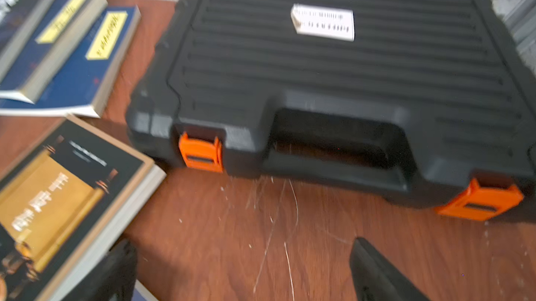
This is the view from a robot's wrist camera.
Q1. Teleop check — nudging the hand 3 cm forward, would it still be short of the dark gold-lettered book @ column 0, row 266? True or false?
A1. True

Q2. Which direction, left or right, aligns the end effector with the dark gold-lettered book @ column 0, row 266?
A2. left

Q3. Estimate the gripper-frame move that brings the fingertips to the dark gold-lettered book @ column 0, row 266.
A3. Left by 19.6 cm, down by 10.0 cm, forward by 6.1 cm

